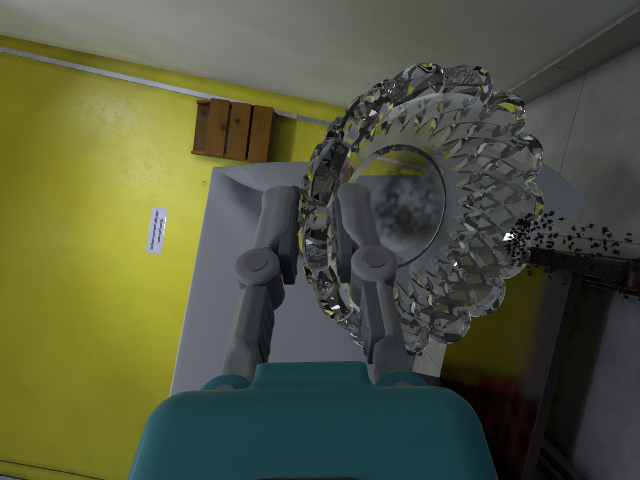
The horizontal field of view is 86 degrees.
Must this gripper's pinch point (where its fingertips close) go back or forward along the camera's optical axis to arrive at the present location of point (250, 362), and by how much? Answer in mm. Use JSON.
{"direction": "back", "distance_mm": 40}

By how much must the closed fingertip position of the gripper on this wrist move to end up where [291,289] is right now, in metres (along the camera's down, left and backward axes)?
(0.087, 0.045, -0.438)

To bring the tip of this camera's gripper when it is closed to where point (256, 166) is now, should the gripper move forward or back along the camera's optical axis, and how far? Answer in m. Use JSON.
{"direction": "forward", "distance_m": 0.420}

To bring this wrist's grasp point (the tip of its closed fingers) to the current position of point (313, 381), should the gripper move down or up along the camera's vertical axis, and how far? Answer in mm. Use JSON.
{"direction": "down", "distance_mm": 32}

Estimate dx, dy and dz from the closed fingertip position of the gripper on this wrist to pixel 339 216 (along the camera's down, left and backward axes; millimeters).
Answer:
(-1, -7, 10)

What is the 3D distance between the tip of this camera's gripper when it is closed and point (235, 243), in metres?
0.459

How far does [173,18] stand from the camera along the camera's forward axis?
1086 mm

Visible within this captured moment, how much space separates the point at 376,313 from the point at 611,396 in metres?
0.819

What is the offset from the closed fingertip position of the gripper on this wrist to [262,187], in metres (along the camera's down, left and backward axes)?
(-0.075, 0.088, -0.411)

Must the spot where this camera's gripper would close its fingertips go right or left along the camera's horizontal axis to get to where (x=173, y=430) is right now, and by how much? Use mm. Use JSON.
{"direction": "left", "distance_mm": 22}

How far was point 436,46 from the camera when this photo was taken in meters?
0.932

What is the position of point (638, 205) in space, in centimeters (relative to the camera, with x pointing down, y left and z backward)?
(-6.7, -62.0, -66.8)

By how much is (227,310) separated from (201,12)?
0.927m

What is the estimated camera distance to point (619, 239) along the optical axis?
0.694 m

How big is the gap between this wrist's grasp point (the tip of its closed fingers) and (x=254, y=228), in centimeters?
44.3

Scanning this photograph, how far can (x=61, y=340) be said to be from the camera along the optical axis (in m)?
1.733

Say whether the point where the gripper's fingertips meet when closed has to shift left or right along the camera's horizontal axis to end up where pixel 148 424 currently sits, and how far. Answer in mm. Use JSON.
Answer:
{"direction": "left", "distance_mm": 27}

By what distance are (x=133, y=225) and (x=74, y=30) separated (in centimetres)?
82.7

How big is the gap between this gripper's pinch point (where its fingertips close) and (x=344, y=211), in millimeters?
13

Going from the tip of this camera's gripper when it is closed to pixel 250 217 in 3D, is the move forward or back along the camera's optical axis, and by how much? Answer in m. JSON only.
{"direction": "forward", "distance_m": 0.430}
